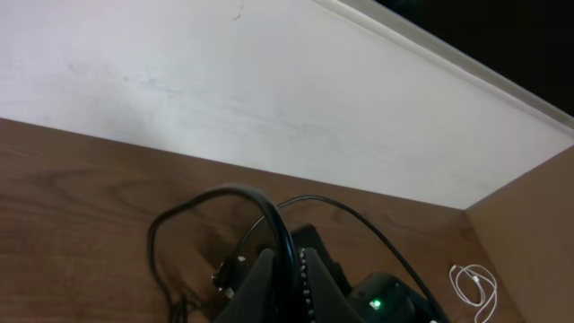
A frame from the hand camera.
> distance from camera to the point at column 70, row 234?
39.9 centimetres
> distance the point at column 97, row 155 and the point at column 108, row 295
23.0 centimetres
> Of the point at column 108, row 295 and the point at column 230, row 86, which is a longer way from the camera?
the point at column 230, row 86
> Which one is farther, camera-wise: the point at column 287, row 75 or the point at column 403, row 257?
the point at column 403, row 257
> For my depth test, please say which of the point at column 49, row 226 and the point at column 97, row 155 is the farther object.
the point at column 97, row 155
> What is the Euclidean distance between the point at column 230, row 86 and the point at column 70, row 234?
31.0 centimetres
